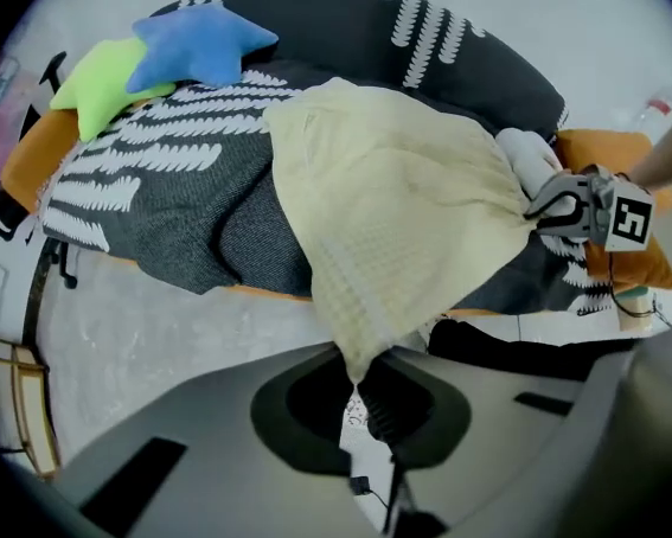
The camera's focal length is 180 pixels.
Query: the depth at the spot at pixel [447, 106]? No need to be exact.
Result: 32cm.
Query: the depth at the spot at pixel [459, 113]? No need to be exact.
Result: 32cm.
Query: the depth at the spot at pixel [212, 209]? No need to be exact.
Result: 16cm.
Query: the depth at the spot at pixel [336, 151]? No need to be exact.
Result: 17cm.
